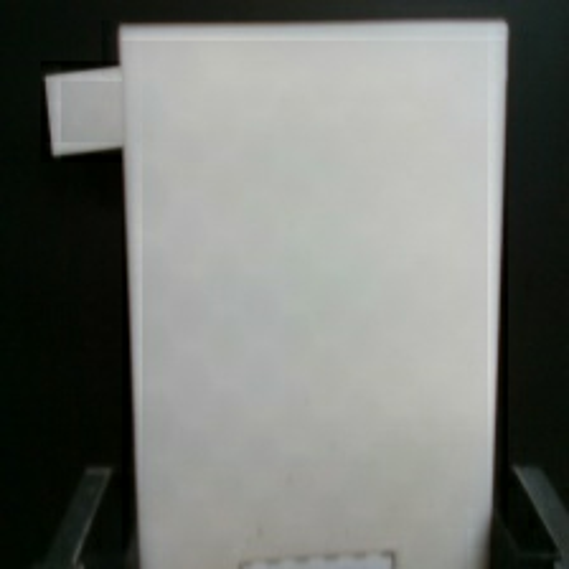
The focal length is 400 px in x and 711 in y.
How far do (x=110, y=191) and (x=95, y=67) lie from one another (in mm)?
37

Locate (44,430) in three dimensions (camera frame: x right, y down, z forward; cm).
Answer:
(-14.2, 4.9, 23.4)

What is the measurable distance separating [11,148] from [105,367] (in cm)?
8.2

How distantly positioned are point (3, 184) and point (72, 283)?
0.046 m

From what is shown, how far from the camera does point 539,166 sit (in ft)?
0.749

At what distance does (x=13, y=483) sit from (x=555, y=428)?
0.323m

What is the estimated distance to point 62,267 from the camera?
0.734 feet

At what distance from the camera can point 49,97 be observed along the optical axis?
187 mm

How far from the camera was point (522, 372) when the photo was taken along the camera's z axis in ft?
0.789

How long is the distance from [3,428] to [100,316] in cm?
6.9

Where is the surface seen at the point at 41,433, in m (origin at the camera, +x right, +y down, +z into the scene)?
(-0.143, 0.050, 0.234)

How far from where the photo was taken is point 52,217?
0.220 metres

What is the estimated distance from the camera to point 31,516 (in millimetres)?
239

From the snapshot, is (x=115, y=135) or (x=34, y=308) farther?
(x=34, y=308)

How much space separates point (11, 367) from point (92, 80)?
112 millimetres

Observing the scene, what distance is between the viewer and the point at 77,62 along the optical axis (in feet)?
0.692

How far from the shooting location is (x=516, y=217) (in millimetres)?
233

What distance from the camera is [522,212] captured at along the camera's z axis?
0.233 meters

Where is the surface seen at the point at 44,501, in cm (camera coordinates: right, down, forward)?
(-14.5, 7.4, 23.8)

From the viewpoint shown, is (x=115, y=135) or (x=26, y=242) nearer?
(x=115, y=135)

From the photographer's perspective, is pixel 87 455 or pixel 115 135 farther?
pixel 87 455
